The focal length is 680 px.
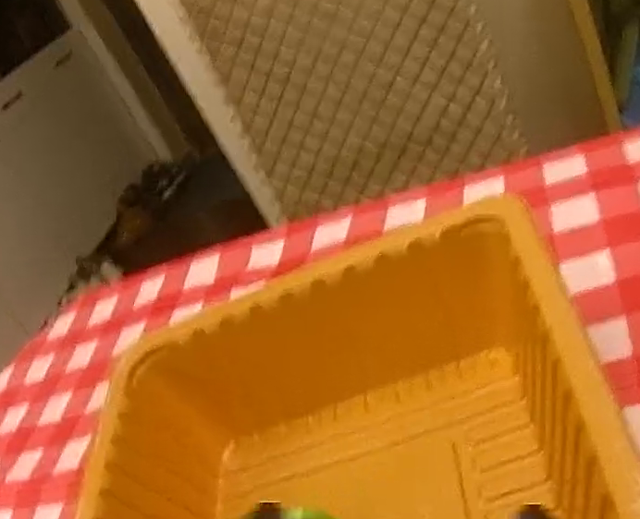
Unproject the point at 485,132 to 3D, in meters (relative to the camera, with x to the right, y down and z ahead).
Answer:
(0.249, -0.199, 1.033)

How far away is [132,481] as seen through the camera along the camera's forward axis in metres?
0.292

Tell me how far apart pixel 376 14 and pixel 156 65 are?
2414mm

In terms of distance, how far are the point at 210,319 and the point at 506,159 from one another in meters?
0.803

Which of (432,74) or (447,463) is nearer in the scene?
(447,463)

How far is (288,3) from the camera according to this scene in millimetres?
1003

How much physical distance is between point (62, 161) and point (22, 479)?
250.0cm

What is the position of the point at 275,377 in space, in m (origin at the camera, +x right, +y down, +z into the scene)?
(-0.023, 0.058, 0.342)

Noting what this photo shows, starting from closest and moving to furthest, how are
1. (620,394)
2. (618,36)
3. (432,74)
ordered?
(620,394) → (618,36) → (432,74)

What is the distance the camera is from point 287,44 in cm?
103.4

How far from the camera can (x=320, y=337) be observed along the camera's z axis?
332 mm

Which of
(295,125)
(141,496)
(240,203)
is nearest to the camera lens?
(141,496)

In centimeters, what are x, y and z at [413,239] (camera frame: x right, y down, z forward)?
(4.2, -0.9, 31.4)

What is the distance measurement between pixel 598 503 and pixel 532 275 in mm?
98

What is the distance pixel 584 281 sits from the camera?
0.333 meters

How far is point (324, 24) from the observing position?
1008mm

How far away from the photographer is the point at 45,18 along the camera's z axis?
112.98 inches

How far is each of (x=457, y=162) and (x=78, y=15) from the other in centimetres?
246.5

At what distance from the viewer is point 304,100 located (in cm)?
107.6

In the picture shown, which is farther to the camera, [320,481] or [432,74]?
[432,74]

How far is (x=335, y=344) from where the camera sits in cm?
33.3

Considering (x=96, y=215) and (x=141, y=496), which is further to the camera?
(x=96, y=215)

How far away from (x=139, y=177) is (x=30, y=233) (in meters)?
0.760
